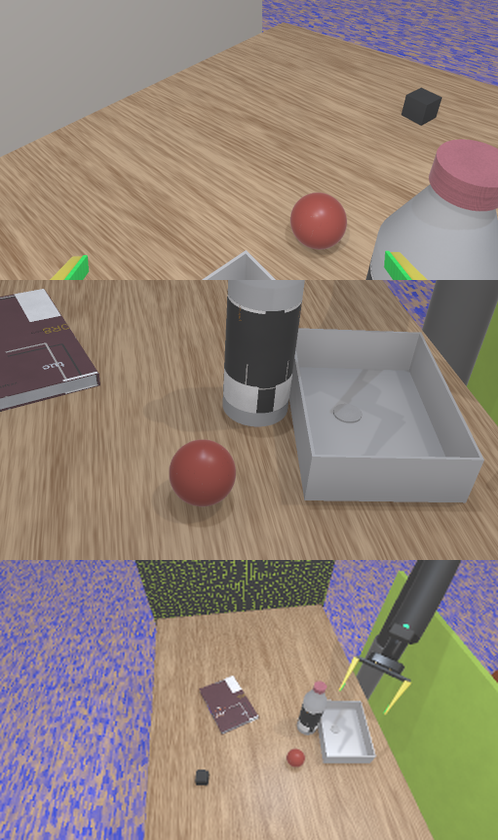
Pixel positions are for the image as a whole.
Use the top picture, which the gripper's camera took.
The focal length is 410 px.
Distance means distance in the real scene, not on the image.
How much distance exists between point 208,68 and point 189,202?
289mm

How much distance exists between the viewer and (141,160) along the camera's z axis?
467mm

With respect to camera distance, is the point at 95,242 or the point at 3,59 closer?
the point at 95,242

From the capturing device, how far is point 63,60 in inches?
21.86

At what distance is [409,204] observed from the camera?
19.4 centimetres

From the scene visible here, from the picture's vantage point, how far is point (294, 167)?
0.452 metres

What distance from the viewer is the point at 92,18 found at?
56.4cm

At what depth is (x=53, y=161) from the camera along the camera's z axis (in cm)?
46.8

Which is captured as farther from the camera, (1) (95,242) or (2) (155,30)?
(2) (155,30)

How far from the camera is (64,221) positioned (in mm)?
397

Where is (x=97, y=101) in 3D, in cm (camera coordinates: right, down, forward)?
(-22.8, -5.8, 62.1)

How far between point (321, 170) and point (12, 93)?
1.298ft

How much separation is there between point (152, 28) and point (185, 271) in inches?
16.59

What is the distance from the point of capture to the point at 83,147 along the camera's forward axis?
0.487 m

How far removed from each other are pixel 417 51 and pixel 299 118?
82.22 inches

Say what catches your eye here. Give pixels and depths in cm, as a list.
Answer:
- ball (318, 221): 33.5 cm
- cube (421, 105): 49.8 cm

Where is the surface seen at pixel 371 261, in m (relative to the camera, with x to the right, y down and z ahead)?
(0.065, 0.063, 0.216)

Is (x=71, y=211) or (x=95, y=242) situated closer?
(x=95, y=242)
